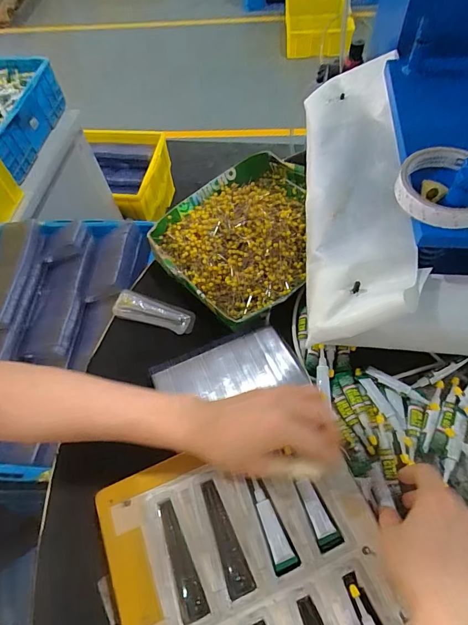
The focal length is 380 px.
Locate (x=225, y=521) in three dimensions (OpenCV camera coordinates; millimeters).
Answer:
(-8, 189, 342)

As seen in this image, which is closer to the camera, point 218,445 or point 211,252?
point 218,445

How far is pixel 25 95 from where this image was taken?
3.169 feet

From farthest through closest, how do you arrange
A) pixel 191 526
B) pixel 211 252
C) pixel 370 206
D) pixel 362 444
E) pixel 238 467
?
pixel 211 252 > pixel 370 206 > pixel 362 444 > pixel 191 526 > pixel 238 467

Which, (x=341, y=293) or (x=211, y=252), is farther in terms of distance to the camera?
(x=211, y=252)

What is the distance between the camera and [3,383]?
12.27 inches

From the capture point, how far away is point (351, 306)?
38.7 cm

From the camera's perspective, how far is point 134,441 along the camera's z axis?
324 millimetres

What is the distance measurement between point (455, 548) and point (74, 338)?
2.110ft

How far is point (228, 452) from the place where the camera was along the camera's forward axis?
0.304 metres

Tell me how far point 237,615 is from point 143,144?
1630 mm

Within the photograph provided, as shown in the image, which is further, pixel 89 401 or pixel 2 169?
pixel 2 169

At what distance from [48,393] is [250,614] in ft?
0.798

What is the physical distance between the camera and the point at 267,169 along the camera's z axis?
617mm

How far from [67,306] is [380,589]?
0.644 m

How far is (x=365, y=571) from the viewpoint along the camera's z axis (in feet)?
1.023

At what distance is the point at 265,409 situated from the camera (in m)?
0.306

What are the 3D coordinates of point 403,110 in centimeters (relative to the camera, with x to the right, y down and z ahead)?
(22.1, -26.4, 49.4)

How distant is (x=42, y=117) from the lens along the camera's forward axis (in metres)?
1.004

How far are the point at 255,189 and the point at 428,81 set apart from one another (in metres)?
0.260

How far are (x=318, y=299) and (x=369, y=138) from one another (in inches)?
10.42

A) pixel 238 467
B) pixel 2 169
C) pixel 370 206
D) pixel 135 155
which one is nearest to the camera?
pixel 238 467

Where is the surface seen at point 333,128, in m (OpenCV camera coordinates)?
(0.145, -0.267, 0.549)
